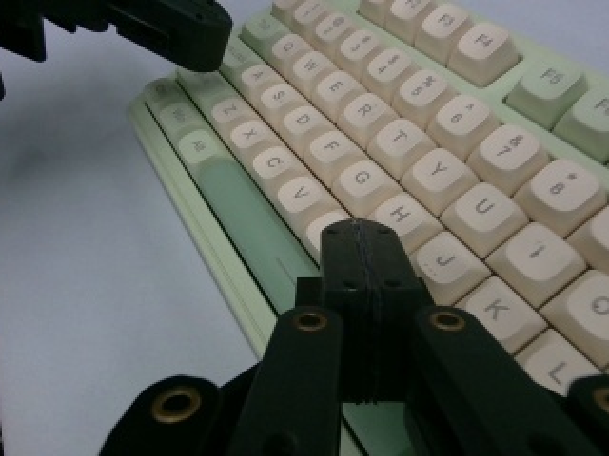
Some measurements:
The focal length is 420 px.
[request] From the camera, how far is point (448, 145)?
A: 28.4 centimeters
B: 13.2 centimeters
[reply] B
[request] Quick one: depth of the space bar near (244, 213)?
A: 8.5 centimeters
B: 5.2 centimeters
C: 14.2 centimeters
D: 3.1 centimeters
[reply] C
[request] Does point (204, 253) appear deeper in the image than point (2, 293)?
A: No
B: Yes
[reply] A
